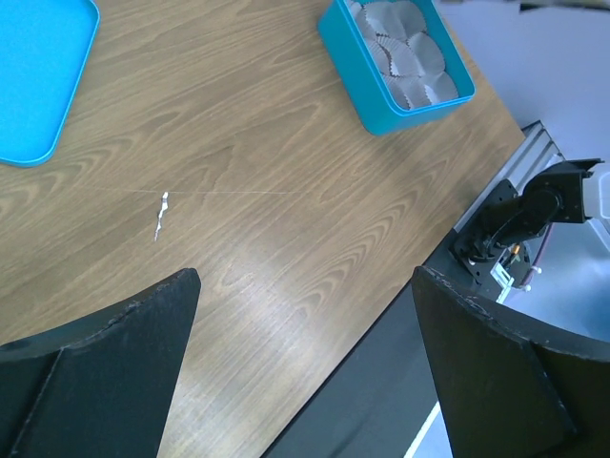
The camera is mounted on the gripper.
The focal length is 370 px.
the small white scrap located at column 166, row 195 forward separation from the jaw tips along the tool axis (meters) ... 0.173
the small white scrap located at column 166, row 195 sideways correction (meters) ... 0.134 to the left
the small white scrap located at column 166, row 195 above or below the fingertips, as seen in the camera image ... above
